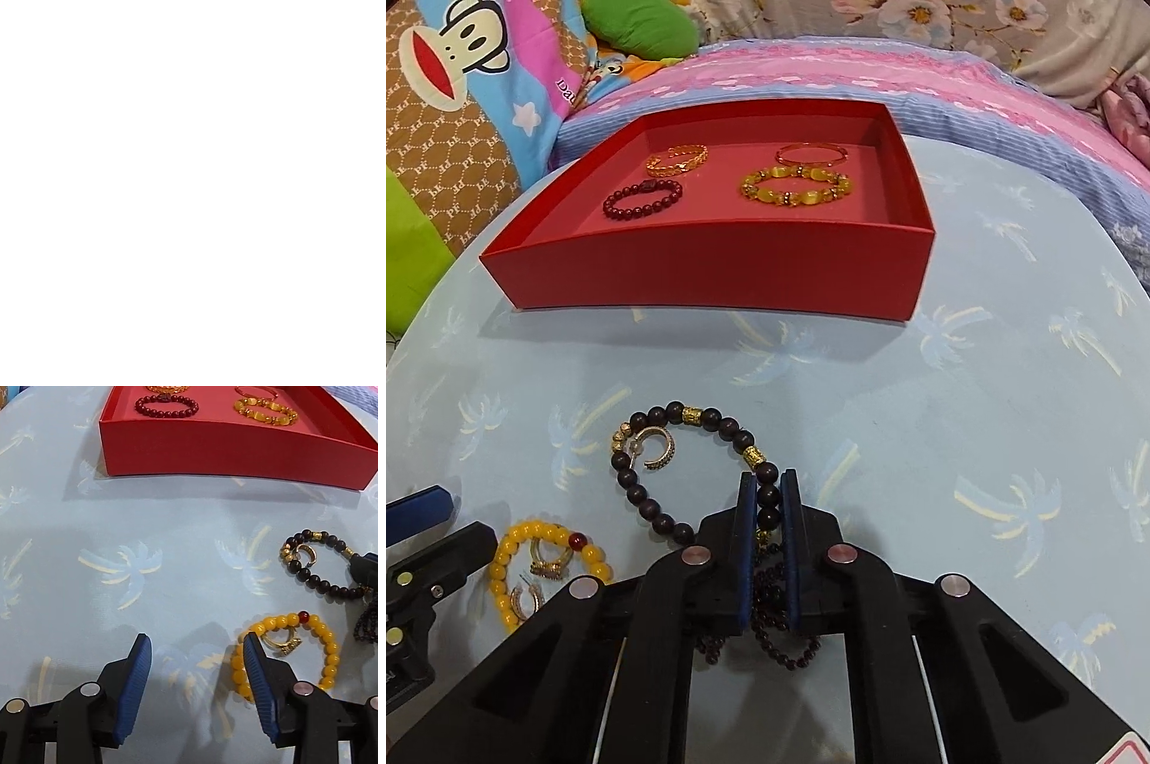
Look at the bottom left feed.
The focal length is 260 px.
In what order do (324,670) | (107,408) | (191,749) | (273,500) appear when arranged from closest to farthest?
1. (191,749)
2. (324,670)
3. (107,408)
4. (273,500)

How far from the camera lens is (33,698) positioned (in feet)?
0.368

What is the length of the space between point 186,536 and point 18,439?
0.220 m

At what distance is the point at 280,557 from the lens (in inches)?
6.63

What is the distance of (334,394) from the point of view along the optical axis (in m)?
0.386

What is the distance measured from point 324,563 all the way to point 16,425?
13.67 inches

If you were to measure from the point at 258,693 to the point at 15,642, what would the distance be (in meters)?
0.131

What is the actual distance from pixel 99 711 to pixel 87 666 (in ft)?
0.198

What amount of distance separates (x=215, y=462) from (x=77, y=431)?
147 mm

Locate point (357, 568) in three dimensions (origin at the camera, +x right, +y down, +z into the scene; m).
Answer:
(0.120, -0.004, 0.159)

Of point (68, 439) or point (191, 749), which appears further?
point (68, 439)

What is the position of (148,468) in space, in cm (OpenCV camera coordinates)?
(-3.1, -7.9, 18.4)

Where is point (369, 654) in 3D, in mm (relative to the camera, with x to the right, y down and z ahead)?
(120, 54, 141)

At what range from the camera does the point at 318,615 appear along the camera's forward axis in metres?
0.151

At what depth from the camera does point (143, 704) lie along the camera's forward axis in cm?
12.0

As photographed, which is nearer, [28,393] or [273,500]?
[273,500]

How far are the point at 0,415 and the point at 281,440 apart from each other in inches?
13.89

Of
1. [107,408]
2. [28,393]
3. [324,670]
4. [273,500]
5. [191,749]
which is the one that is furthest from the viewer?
[28,393]

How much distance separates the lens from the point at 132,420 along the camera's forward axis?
0.476 ft

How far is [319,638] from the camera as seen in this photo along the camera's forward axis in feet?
0.473

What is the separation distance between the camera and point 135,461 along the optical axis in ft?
0.579

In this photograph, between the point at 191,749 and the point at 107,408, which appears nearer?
the point at 191,749

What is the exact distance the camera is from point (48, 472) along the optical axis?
0.188m
